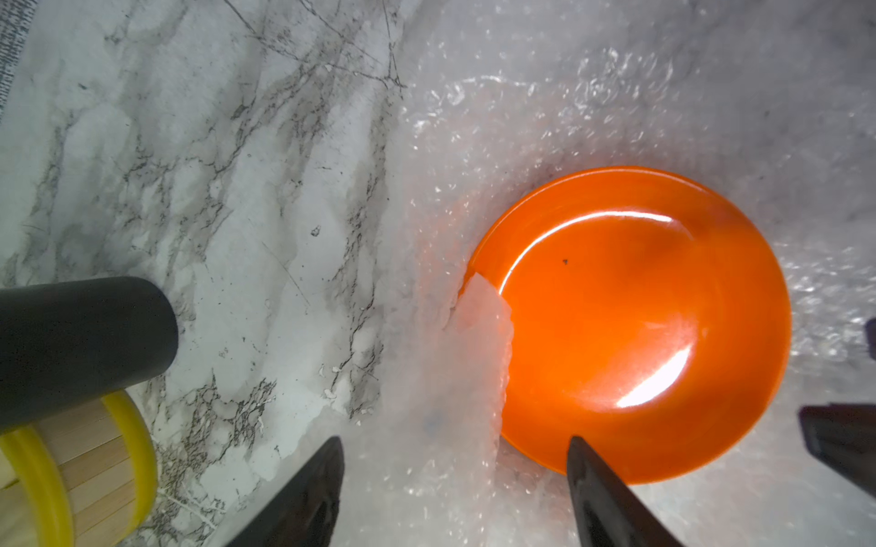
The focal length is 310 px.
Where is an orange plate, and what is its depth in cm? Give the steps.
Position in the image: (634, 272)
Endpoints: (600, 169), (671, 476)
Size in pixels = √((671 − 600)² + (476 − 169)²) = 315 px
Real size ≈ 13.7 cm
Distance from the camera = focal length × real size / size in pixels = 310 × 13.7 / 315 = 13.5 cm
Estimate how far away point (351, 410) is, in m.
0.208
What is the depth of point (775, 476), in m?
0.155
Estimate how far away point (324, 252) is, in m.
0.195
